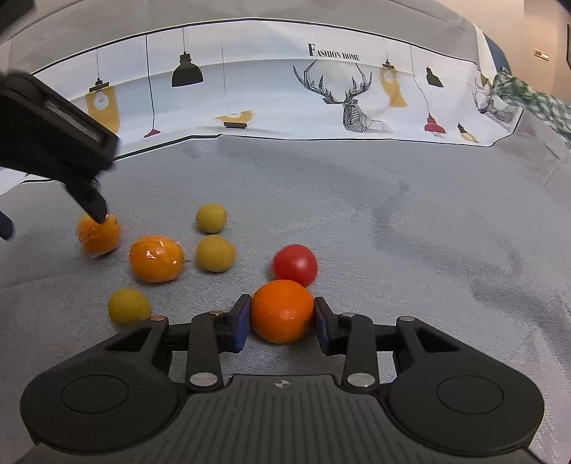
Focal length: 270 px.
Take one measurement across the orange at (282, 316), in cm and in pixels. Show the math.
Physical span ≈ 3.2 cm
Edge pixels: (282, 279), (282, 343)
Span in pixels = 343 − 279 = 64 px
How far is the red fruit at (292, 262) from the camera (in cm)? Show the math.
Physical span ≈ 3.0 cm
Edge pixels: (273, 258), (318, 269)
Span in pixels = √((318 − 273)² + (269 − 258)²) = 46 px
Depth = focal length × physical span ÷ span in pixels = 270 × 3.0 ÷ 46 = 17.6 cm
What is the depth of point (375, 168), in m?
0.320
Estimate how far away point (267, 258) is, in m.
0.194
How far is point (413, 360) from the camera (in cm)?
6.3
